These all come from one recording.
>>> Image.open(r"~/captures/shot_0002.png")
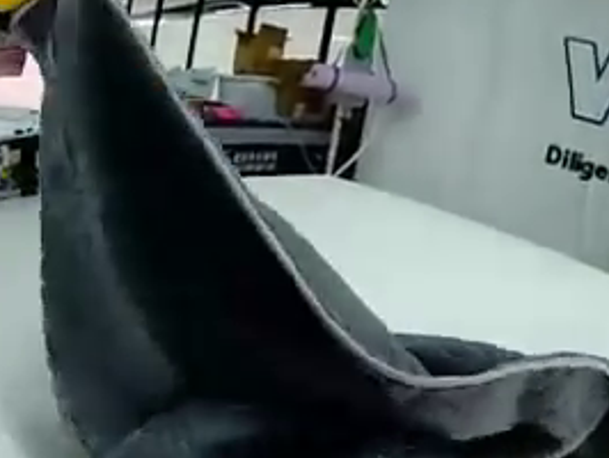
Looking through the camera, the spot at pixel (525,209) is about 7.9 feet away.
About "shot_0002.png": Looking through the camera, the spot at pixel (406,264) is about 2.2 feet away.
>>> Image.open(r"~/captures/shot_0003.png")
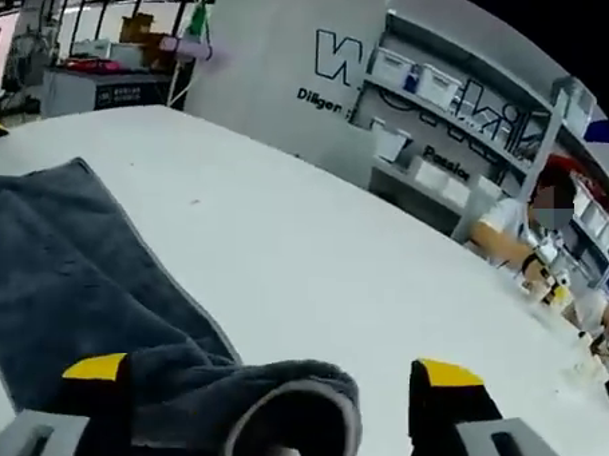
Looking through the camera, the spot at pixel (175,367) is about 0.6 feet away.
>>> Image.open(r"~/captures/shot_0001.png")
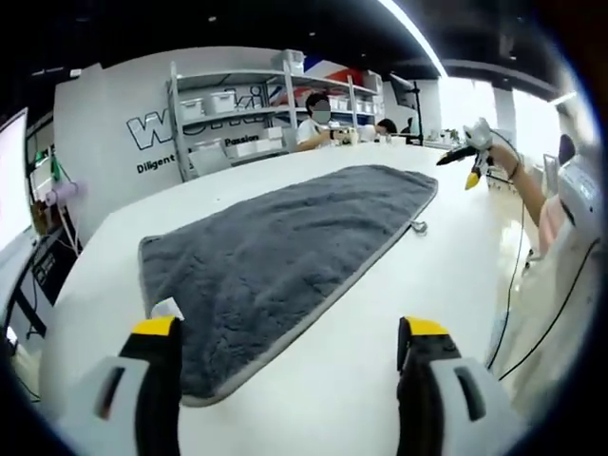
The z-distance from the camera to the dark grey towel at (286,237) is 0.9 feet.
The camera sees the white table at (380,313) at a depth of 0.5 feet.
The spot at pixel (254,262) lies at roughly 0.8 feet from the camera.
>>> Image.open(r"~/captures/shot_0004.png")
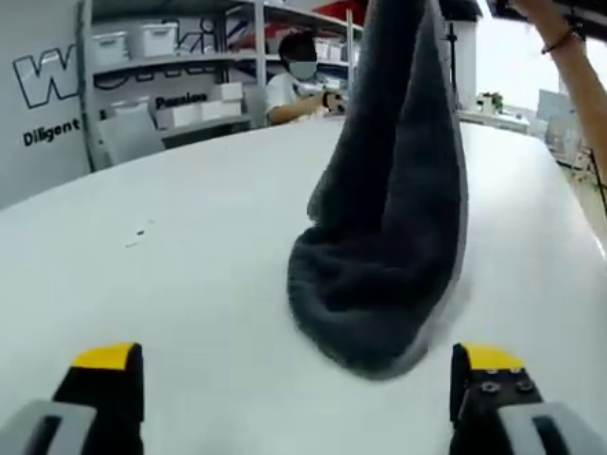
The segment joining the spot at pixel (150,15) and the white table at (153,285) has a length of 8.6 feet.
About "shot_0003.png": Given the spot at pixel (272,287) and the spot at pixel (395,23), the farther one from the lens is the spot at pixel (395,23).
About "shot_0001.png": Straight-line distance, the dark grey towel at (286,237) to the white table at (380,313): 0.5 feet.
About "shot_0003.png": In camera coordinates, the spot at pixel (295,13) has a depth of 6.9 feet.
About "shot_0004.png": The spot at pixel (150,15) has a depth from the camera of 5.7 feet.
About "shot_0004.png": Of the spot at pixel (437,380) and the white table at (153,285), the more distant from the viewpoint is the white table at (153,285).
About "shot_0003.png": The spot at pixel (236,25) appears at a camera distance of 7.4 feet.
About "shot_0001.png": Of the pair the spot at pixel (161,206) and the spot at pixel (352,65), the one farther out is the spot at pixel (352,65).
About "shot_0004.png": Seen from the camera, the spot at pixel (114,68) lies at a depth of 4.6 feet.
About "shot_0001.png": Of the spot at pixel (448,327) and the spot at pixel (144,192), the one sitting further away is the spot at pixel (144,192).
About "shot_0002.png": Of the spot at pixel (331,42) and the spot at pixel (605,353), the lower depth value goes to the spot at pixel (605,353).
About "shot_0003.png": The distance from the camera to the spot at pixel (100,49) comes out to 5.9 feet.
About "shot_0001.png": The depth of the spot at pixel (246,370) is 0.4 feet.
